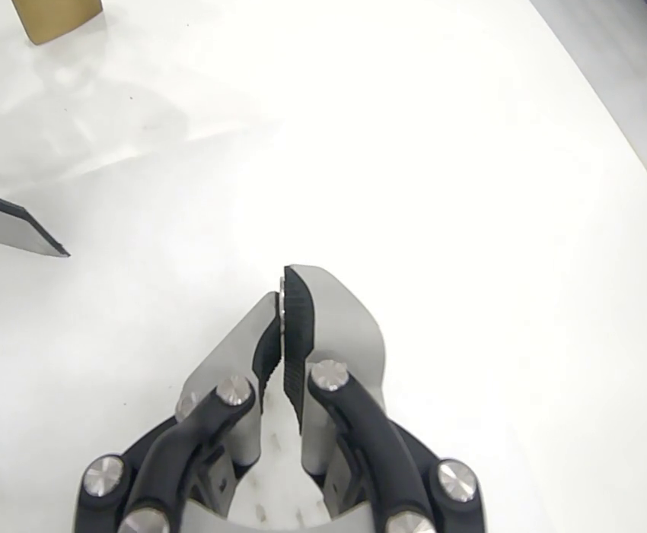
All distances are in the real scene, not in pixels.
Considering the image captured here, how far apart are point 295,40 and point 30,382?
0.24 m

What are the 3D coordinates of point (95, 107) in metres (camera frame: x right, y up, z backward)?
(-0.118, 0.085, -0.177)

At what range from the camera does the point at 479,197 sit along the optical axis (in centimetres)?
23.9

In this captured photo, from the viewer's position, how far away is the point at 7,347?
12.9 centimetres

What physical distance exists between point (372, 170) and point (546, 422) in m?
0.17

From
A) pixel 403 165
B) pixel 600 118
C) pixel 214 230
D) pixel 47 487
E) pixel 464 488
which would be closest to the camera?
pixel 464 488

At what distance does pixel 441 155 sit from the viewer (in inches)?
9.46

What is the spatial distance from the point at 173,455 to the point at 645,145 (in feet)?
7.92

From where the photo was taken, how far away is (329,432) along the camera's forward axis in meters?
0.08

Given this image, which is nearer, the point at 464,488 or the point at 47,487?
the point at 464,488

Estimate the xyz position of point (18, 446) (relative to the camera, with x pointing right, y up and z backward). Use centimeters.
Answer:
(-11.9, -7.1, -11.9)

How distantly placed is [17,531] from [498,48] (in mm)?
405

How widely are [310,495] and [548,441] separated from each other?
5.26 inches

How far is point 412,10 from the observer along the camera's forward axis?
27.9 cm

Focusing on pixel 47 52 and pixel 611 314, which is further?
pixel 611 314

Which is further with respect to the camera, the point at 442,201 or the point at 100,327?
the point at 442,201

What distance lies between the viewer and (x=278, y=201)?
0.631 ft

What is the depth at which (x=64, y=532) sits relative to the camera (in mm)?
115

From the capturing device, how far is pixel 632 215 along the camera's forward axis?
0.28m

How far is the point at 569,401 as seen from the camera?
0.701 feet

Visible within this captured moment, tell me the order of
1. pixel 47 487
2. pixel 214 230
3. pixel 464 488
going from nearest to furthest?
pixel 464 488, pixel 47 487, pixel 214 230

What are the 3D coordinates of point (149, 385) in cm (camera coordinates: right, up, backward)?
(-7.3, -5.0, -14.3)

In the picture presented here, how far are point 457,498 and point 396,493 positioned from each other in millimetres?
14
